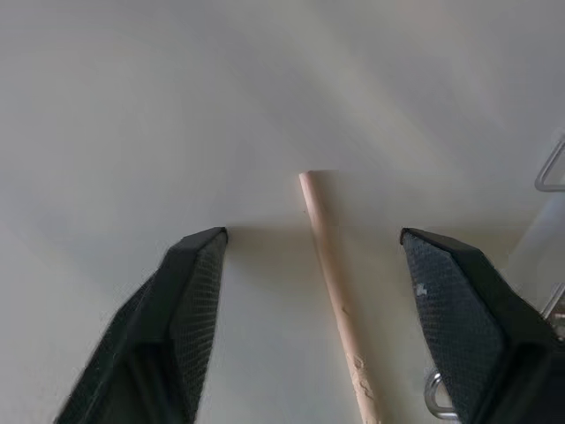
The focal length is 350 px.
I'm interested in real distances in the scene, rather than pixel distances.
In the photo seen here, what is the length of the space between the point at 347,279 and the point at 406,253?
19 mm

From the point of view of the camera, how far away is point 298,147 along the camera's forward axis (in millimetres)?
108

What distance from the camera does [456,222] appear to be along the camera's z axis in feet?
0.366

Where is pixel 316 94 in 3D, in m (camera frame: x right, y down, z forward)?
(0.011, -0.037, 0.108)

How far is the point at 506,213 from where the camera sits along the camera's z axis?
11.2 cm

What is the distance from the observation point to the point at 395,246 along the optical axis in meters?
0.109

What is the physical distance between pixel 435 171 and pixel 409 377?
6.6 cm

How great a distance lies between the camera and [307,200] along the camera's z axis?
10.7 cm

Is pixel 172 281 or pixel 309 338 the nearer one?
pixel 172 281

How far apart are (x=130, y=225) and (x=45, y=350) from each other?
0.137 ft

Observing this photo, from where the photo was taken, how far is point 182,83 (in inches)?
4.11

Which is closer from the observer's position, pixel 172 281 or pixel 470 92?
pixel 172 281

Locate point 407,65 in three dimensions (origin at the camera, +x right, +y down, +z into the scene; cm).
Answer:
(4.1, -4.8, 11.3)

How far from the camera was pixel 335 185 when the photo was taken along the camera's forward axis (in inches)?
4.27

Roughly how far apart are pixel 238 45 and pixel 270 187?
0.046m

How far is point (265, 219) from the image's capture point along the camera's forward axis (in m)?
0.105

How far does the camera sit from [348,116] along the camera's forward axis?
4.30 inches

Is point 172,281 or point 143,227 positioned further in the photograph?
point 143,227

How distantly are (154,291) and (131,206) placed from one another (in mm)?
39

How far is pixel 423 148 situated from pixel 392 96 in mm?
20

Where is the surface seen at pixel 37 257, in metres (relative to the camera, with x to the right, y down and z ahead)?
(-0.069, 0.013, 0.097)
